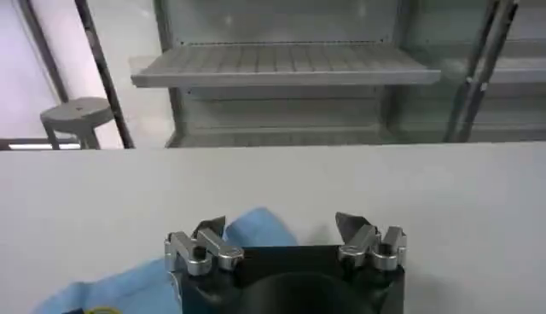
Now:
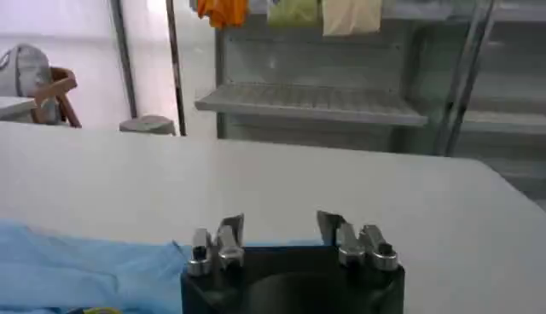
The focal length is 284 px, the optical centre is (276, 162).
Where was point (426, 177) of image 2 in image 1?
out of view
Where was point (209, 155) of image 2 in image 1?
[137, 193]
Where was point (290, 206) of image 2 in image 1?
out of view
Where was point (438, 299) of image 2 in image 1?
out of view
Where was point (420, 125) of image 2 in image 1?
[431, 82]
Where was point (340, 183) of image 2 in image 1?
[415, 235]
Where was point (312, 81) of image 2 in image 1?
[285, 35]
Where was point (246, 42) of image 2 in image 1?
out of view
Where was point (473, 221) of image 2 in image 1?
out of view
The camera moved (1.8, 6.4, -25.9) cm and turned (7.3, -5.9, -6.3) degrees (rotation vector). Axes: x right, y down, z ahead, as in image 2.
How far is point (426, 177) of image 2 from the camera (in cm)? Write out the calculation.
Match in image 1: out of view, so can't triangulate
Estimated depth ≈ 48.3 cm
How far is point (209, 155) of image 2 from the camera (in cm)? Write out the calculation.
Match in image 1: (137, 193)
Lens distortion: small
Without the rotation = (137, 193) rotated by (-7.3, 5.9, 6.3) degrees = (165, 214)
Disparity in y = 214 - 155 = 59 px
Pixels from centre = 214 - 162 = 52 px
Depth = (focal length × move down - pixels from centre × move ahead) / disparity = (284 × 6.4 - 52 × (-25.9)) / 59 = (1817.6 - (-1346.8)) / 59 = 3164.4 / 59 = 53.6 cm
